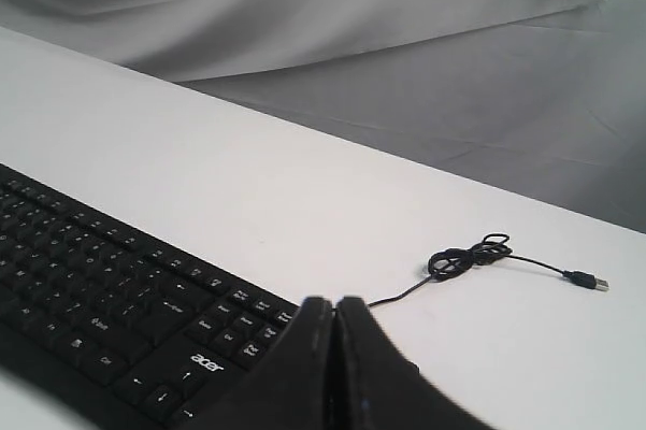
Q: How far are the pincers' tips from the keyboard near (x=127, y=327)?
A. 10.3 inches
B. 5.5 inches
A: A
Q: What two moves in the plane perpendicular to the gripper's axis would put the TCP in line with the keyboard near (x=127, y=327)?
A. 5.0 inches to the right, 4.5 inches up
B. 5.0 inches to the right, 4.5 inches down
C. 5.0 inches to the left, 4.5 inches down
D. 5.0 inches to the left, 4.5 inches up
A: C
